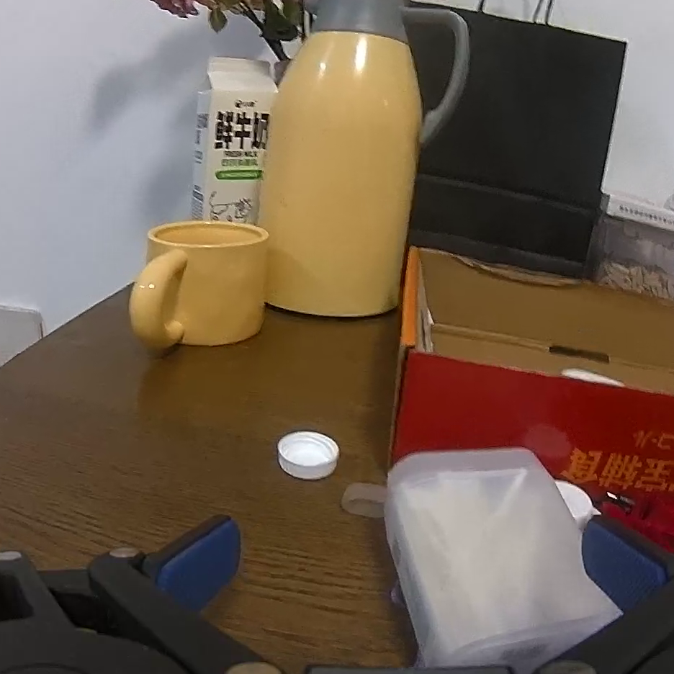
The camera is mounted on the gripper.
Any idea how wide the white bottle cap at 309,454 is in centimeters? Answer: My estimate is 3.0 cm.
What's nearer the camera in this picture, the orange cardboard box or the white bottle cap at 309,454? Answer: The white bottle cap, I think.
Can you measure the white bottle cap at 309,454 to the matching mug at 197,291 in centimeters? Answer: Looks like 17.0 cm.
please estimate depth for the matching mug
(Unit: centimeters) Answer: Around 35.7 cm.
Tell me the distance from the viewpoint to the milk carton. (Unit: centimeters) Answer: Its depth is about 47.4 cm.
